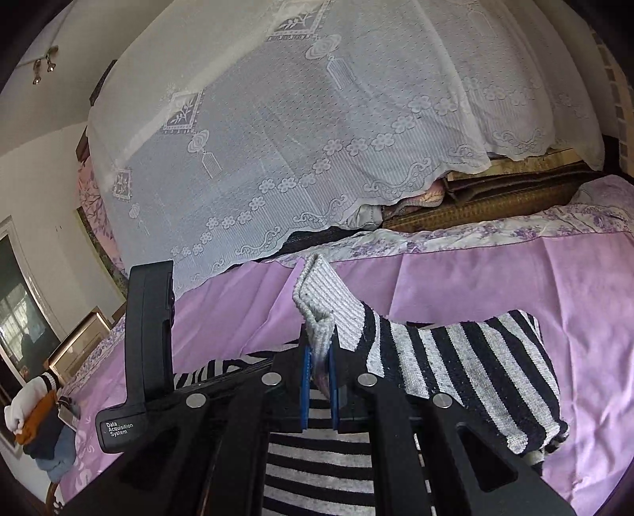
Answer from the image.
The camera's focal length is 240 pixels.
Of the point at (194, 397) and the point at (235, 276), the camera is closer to the point at (194, 397).
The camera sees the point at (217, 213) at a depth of 70 centimetres.
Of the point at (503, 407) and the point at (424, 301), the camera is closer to the point at (503, 407).
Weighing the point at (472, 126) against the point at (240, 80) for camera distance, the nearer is the point at (472, 126).
